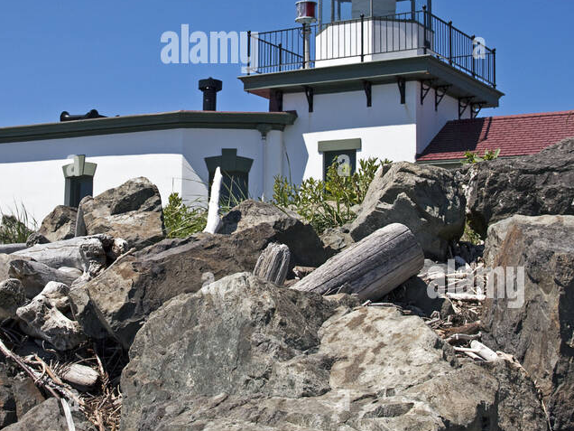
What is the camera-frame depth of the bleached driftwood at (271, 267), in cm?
704.7
